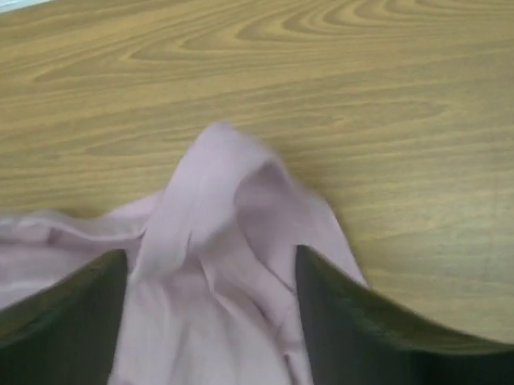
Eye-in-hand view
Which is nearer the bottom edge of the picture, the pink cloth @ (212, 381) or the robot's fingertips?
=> the pink cloth @ (212, 381)
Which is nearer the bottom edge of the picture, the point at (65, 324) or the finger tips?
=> the point at (65, 324)
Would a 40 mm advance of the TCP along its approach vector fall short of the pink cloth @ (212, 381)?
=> no
